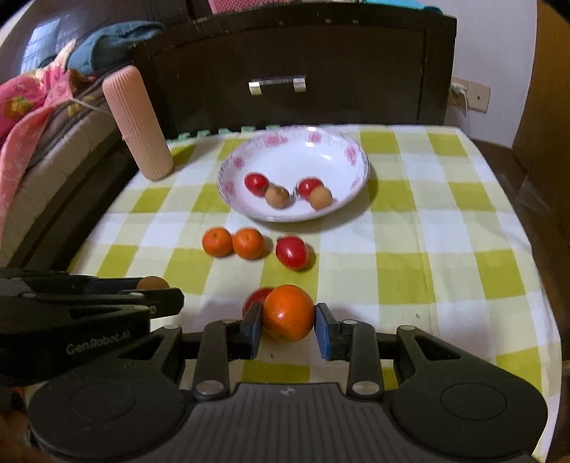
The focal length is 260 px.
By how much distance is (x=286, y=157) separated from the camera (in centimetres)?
35.0

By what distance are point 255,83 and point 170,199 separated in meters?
0.218

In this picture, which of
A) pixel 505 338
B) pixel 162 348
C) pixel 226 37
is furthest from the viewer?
pixel 226 37

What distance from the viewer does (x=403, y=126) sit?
36.6 cm

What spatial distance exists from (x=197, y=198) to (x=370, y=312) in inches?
10.13

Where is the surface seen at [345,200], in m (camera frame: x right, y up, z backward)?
(0.057, 0.047, -0.254)

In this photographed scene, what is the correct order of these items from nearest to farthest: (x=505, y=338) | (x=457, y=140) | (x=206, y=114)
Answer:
(x=505, y=338) < (x=457, y=140) < (x=206, y=114)

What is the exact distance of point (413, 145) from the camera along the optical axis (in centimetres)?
34.0

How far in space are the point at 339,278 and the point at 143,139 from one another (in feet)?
1.049

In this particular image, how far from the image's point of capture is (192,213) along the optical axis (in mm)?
323

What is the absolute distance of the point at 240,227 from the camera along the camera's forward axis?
298 millimetres

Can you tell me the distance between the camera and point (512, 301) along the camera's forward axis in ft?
0.612

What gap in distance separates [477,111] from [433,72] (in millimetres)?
525

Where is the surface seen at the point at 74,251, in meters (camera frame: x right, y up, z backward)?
(-0.314, -0.006, -0.304)

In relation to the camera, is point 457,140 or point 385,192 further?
point 457,140

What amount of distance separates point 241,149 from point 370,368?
0.331 meters

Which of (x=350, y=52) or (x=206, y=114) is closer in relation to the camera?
(x=350, y=52)

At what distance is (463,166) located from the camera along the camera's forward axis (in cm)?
30.1

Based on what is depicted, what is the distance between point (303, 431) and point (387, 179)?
0.319 m

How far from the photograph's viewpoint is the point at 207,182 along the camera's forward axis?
1.170 ft

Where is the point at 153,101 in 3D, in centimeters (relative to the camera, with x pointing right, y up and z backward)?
(-25.8, 28.3, -41.1)

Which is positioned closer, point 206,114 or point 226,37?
point 226,37

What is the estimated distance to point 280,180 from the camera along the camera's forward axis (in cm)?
32.8
